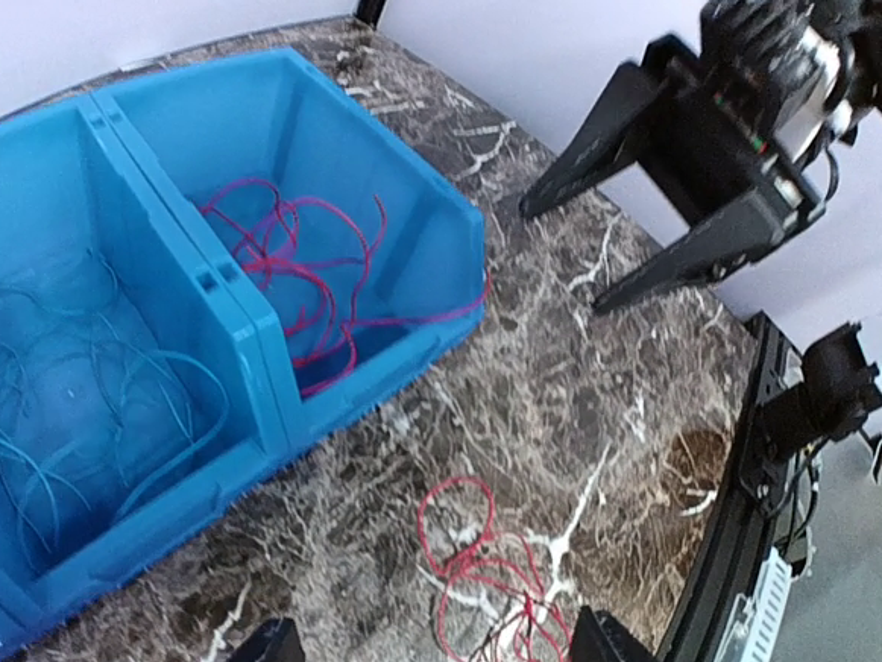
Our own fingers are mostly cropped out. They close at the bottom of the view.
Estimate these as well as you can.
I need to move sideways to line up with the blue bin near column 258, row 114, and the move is 12.9 cm to the left.
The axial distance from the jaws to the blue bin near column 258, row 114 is 32.8 cm.
